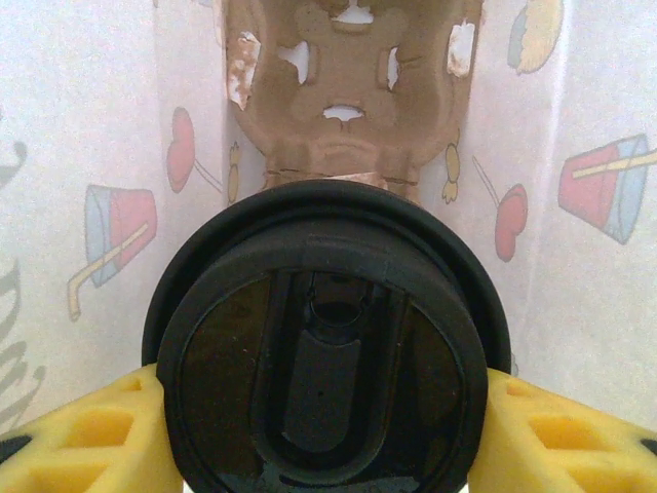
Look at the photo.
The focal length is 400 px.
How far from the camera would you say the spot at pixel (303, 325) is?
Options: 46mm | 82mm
82mm
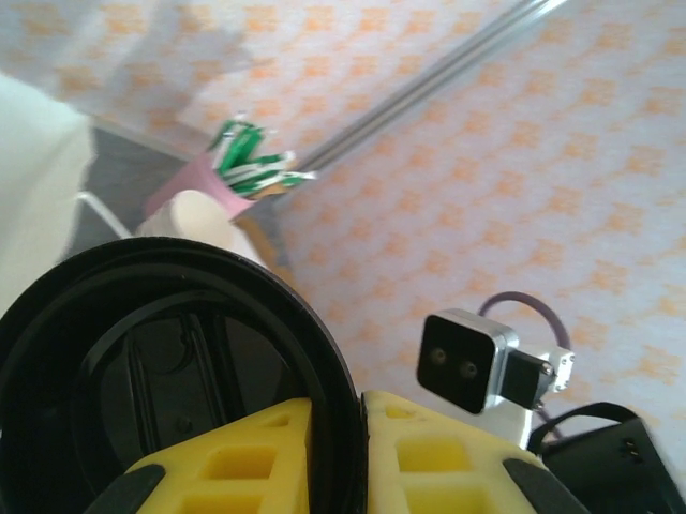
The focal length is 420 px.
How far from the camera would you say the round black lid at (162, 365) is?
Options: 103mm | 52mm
103mm
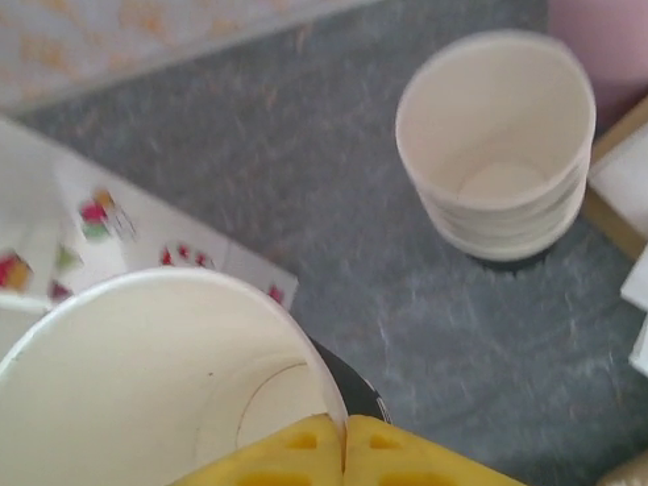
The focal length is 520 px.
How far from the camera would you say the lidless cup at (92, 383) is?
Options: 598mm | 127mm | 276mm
127mm
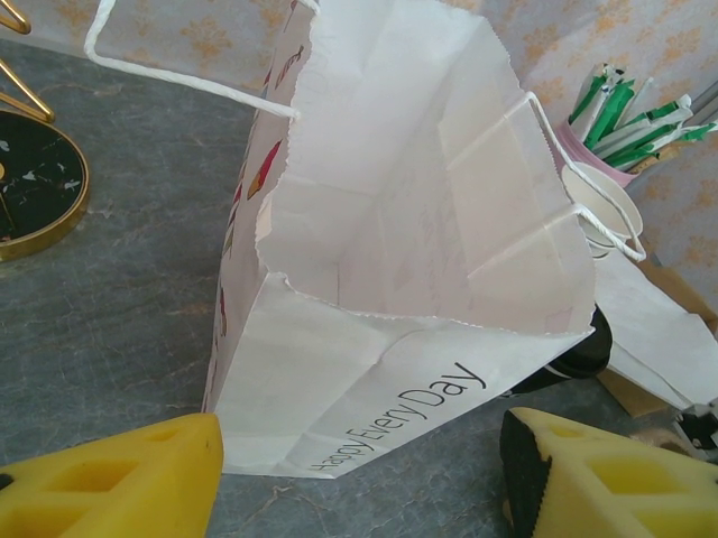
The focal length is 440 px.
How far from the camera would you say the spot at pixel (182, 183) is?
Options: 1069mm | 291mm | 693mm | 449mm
449mm
